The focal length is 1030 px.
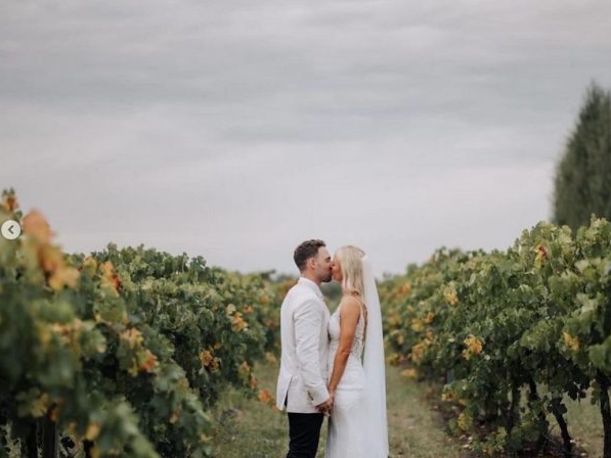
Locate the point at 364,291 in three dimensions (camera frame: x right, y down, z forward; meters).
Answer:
(0.41, 0.43, 7.07)

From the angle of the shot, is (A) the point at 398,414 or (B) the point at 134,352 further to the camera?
(A) the point at 398,414

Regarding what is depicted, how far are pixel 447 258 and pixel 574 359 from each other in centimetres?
1094

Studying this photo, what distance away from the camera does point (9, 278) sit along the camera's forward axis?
396 centimetres

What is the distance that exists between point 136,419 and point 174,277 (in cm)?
475

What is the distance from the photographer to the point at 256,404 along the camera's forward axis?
14774 millimetres

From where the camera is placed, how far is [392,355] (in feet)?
61.0

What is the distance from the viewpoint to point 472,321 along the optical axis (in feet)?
32.1

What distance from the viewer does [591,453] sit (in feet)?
33.6

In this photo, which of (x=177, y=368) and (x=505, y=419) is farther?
(x=505, y=419)

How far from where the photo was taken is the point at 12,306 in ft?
12.3

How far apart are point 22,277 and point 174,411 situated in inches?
43.6

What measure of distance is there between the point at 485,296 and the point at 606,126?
857 inches

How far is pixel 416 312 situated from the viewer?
15.4m

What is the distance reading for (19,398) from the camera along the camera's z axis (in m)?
4.41

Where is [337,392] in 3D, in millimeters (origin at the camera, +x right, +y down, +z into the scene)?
(213, 1098, 6898)

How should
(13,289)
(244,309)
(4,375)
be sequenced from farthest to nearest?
(244,309) → (4,375) → (13,289)

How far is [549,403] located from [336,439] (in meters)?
2.44

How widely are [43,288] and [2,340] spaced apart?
0.61 meters

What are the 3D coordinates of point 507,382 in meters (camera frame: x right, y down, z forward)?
(1.84, 1.41, 9.37)

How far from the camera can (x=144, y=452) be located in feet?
13.7

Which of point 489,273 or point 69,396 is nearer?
point 69,396

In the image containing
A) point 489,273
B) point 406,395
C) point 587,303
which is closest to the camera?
point 587,303
